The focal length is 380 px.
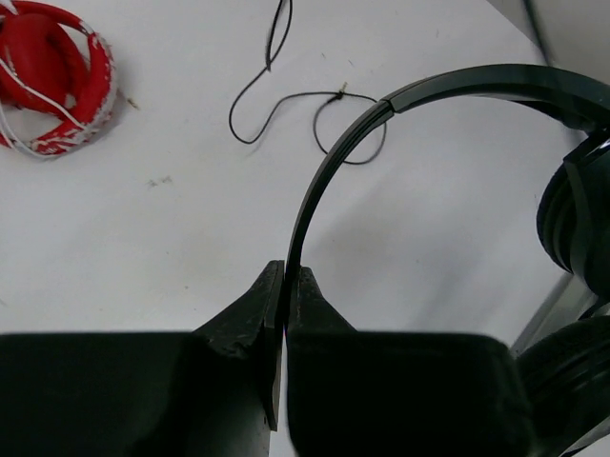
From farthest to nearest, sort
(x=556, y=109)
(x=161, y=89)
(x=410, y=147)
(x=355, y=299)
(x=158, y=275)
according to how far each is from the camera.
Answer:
(x=410, y=147) > (x=161, y=89) > (x=355, y=299) > (x=158, y=275) > (x=556, y=109)

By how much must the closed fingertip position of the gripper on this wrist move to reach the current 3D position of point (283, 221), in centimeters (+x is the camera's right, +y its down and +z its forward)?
(-1.7, -2.8, 25.0)

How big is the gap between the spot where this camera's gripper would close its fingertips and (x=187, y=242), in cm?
25.1

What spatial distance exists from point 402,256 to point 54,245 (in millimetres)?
350

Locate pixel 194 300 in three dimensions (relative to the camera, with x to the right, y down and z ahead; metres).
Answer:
(-0.106, 0.066, 0.360)

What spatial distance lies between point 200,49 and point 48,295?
12.46 inches

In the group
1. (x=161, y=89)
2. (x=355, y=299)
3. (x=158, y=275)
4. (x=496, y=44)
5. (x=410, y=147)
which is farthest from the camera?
(x=496, y=44)

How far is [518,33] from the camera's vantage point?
556 mm

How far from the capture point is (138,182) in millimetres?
384

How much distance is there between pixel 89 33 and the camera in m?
0.36

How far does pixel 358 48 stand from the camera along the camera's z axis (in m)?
0.49

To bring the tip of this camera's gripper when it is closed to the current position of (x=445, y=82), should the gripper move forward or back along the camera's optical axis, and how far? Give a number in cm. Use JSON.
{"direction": "back", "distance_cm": 4.7}

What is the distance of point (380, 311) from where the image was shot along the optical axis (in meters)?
0.39

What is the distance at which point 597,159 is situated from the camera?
0.12 meters

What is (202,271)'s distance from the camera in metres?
0.37

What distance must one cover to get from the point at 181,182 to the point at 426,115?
12.29 inches

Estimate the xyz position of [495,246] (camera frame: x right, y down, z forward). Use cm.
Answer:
(22.3, 1.7, 43.7)

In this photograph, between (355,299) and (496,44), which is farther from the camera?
(496,44)

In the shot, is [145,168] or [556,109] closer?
[556,109]

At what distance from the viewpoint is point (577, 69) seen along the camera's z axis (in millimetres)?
581

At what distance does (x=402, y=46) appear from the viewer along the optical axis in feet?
1.66

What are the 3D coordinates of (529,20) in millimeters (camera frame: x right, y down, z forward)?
(347, -327, 572)

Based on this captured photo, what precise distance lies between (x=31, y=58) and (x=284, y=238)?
0.28 metres

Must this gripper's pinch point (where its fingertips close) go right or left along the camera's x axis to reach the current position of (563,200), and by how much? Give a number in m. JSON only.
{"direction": "right", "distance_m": 0.097}

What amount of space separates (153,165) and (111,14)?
203 millimetres

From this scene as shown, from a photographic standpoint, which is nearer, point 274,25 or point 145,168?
point 145,168

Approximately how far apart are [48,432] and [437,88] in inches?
4.29
